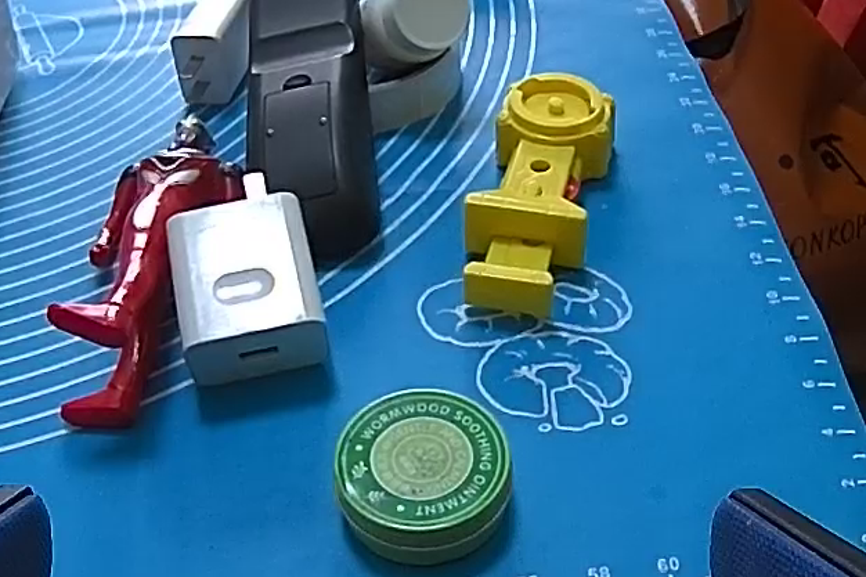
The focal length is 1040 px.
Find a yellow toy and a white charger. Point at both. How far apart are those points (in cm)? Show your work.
Yellow toy: pixel (558, 122), depth ≈ 38.3 cm
White charger: pixel (244, 278), depth ≈ 32.4 cm
Gap across the image ≈ 12.3 cm
Depth gap = 38.3 − 32.4 = 5.9 cm
Distance = √(gap across the image² + depth gap²) = √(12.3² + 5.9²) = 13.6 cm
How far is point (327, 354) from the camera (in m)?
0.333
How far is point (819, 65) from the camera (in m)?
0.836
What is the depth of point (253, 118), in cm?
39.7
